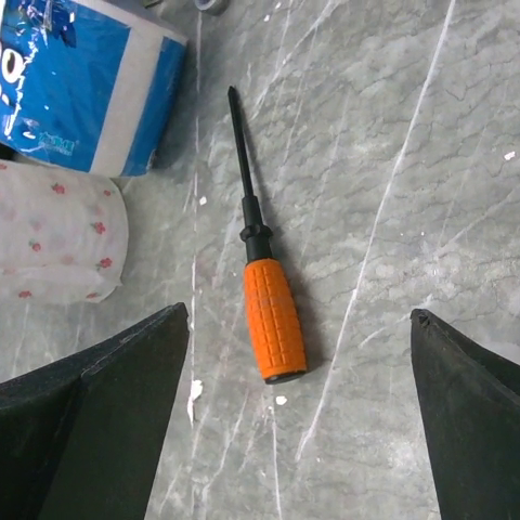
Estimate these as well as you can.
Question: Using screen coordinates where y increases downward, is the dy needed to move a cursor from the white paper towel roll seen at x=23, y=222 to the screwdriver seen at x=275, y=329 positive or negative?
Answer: Positive

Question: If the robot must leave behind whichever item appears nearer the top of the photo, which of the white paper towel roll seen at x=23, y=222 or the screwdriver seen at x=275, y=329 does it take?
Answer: The screwdriver

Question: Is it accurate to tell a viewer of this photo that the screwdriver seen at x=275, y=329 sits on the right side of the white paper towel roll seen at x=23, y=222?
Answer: Yes

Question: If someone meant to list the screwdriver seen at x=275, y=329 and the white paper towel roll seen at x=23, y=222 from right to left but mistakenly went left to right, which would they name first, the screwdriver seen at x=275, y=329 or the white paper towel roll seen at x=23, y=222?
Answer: The white paper towel roll

